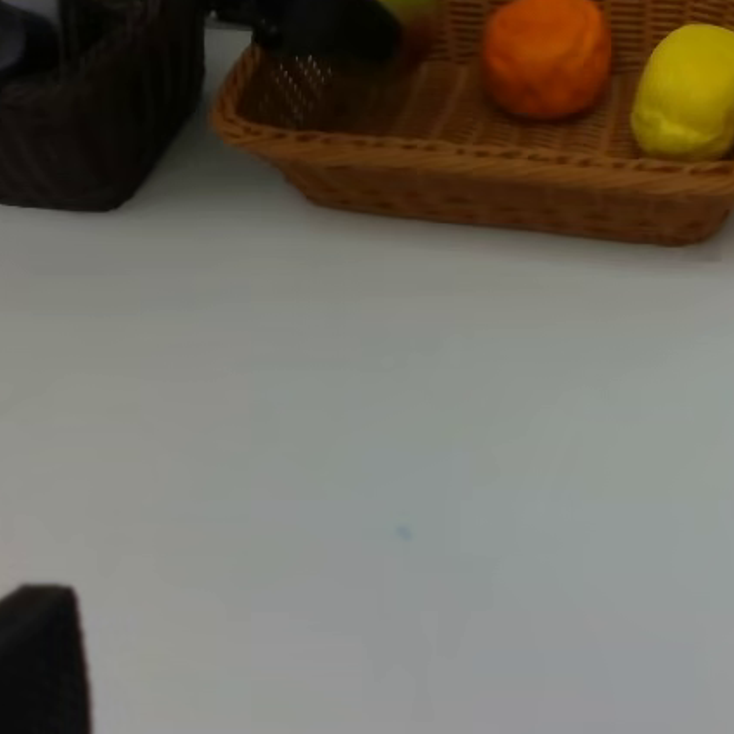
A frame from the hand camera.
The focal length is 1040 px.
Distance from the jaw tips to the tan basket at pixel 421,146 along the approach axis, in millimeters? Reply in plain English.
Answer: In the pointing direction, the distance still to close between the jaws and the tan basket at pixel 421,146 is 413 mm.
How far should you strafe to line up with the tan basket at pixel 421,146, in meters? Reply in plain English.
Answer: In the left-right direction, the tan basket at pixel 421,146 is displaced from the claw by 0.027 m left.
